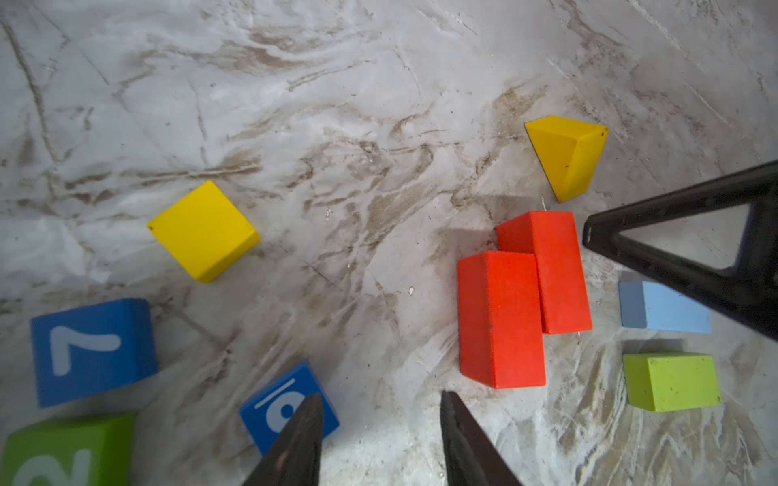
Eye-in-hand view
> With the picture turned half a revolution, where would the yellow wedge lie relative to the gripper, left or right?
left
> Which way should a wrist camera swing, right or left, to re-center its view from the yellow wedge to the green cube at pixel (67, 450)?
left
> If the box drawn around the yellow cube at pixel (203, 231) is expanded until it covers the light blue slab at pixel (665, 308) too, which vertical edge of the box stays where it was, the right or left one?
left
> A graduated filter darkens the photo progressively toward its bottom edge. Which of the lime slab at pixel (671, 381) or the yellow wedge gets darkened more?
the lime slab
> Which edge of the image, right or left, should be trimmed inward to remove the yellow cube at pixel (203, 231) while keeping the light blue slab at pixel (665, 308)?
left
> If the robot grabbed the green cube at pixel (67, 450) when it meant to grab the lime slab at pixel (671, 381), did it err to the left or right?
left
